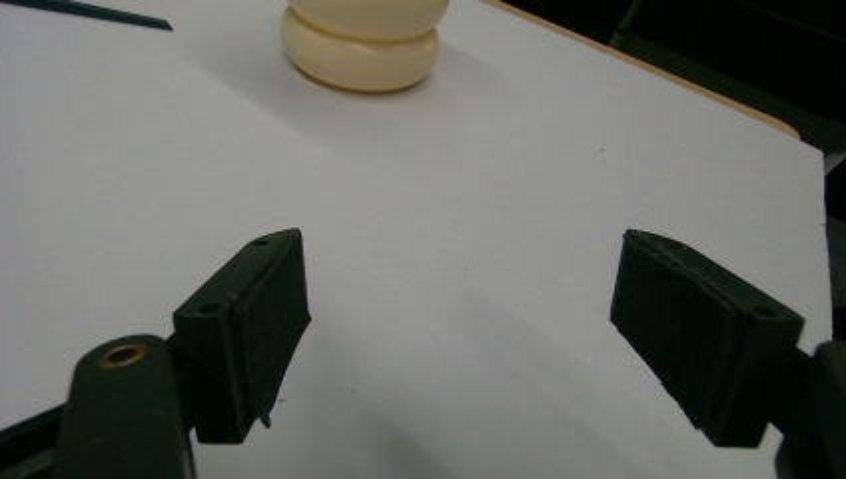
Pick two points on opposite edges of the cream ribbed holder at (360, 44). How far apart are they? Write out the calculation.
True size ≈ 9.4 cm
Edges: (284, 45), (437, 45)
Apparent size = 437 − 284 = 153 px
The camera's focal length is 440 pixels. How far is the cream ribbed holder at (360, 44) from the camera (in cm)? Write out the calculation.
Depth = focal length × true size ÷ apparent size = 440 × 9.4 ÷ 153 = 27.0 cm
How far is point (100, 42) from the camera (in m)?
0.262
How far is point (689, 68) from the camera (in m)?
1.489
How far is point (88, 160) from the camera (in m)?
0.194
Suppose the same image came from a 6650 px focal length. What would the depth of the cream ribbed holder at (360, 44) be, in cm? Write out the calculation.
Depth = focal length × true size ÷ apparent size = 6650 × 9.4 ÷ 153 = 408.6 cm
